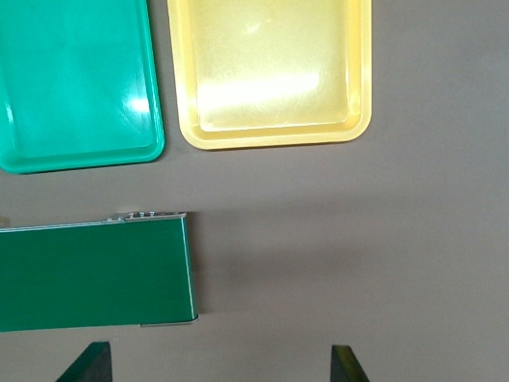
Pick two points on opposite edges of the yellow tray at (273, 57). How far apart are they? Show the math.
Real span ≈ 26.6 cm
Edges: (175, 66), (371, 66)
Apparent span = 371 - 175 = 196 px
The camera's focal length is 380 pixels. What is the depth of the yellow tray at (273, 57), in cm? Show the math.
Depth = focal length * real span / apparent span = 380 * 26.6 / 196 = 51.6 cm
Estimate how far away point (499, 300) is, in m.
0.589
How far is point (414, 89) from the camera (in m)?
0.530
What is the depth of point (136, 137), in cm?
55.2
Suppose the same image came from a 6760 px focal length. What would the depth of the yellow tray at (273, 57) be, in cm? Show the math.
Depth = focal length * real span / apparent span = 6760 * 26.6 / 196 = 917.4 cm
